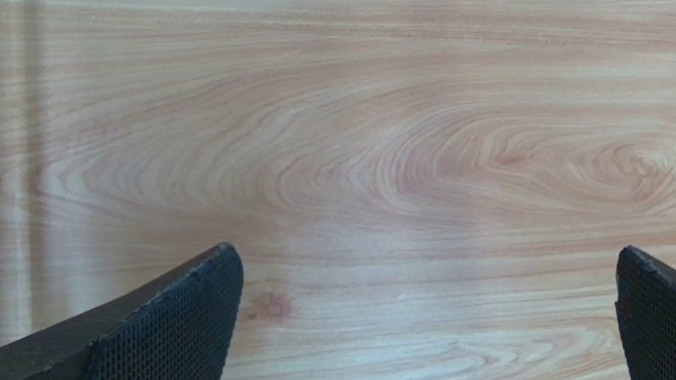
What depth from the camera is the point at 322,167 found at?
0.277m

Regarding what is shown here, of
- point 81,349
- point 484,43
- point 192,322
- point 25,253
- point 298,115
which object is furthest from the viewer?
point 484,43

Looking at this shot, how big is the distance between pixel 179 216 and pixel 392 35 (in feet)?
0.391

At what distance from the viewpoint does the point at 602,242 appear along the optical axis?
31.2 cm

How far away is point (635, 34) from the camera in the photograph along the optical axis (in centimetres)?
32.5

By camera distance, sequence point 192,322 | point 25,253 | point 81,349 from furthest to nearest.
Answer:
point 25,253 → point 192,322 → point 81,349

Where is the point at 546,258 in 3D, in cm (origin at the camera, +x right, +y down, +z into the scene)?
(10.0, 3.3, 30.3)

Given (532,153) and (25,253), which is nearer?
(25,253)

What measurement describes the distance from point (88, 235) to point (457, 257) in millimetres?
150

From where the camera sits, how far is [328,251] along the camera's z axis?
27.6 cm

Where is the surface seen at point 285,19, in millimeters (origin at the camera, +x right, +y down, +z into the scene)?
(-21, -72, 277)

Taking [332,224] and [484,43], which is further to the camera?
[484,43]

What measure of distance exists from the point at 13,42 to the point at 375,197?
147mm

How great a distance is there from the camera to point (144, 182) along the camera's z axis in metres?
0.259

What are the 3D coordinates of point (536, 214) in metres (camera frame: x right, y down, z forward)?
(0.095, 0.012, 0.302)

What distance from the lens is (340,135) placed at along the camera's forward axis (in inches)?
11.03

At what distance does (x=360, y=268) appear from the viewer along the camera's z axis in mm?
279

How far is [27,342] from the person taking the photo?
9.7 cm

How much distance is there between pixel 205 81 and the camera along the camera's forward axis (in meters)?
0.267

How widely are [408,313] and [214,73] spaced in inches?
5.07

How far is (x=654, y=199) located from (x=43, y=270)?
0.918 ft

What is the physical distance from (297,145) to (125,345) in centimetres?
18.2
